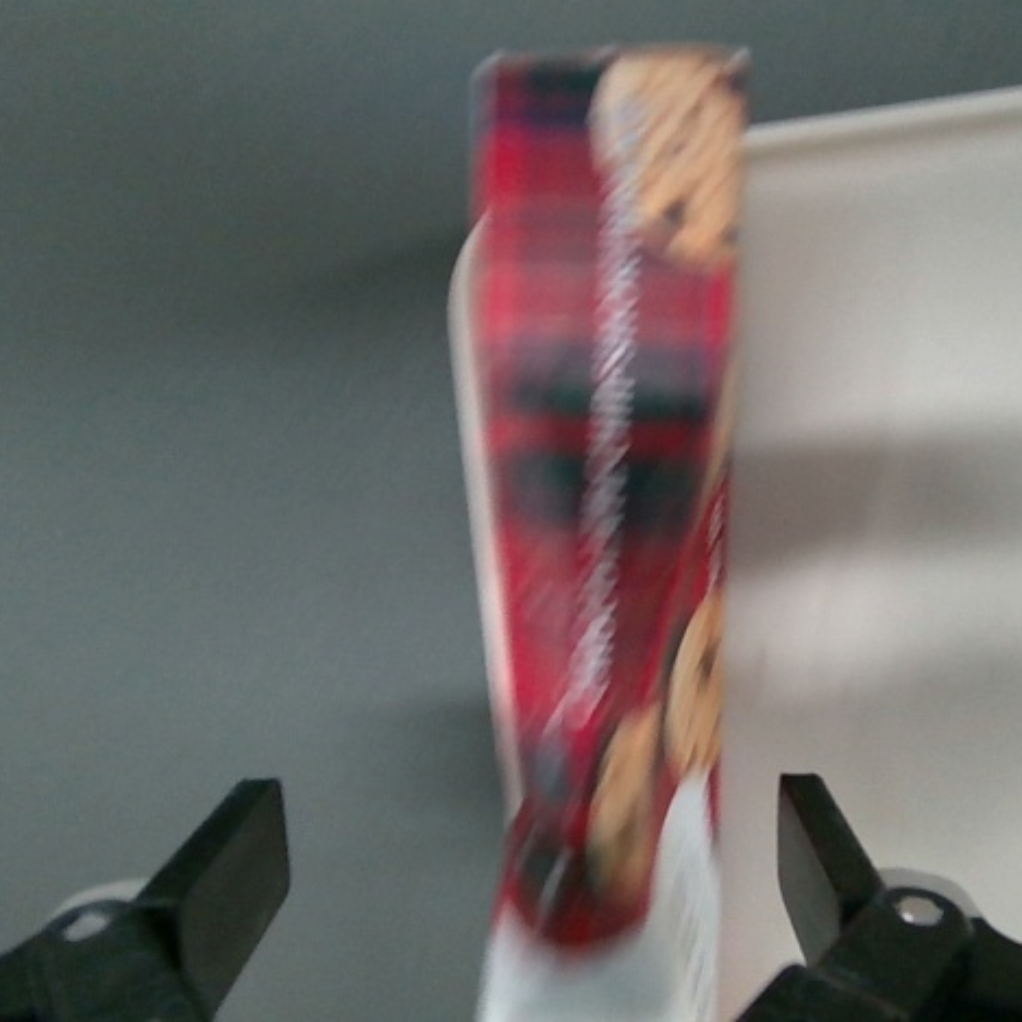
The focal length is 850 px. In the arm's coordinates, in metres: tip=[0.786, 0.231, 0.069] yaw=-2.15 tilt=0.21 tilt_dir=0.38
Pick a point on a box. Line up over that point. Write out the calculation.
Box: at (617, 502)
Where the gripper would land: (525, 781)
Offset right in the picture ≈ 0.020 m
Offset up in the picture ≈ 0.055 m
Picture right, in the arm's axes = (cos(yaw), sin(yaw)) = (cos(-2.15), sin(-2.15)) = (-0.547, -0.837)
Picture up, in the arm's axes = (-sin(yaw), cos(yaw)) = (0.837, -0.547)
Move = offset right × picture right + offset up × picture up = 0.020 × (-0.547, -0.837) + 0.055 × (0.837, -0.547) = (0.035, -0.047) m
New position = tip + move = (0.786, 0.231) + (0.035, -0.047) = (0.821, 0.184) m
Distance to move = √(0.035² + (-0.047)²) = 0.059 m
Lined up already (within 0.02 m)? 0.059 ≥ 0.02, so no
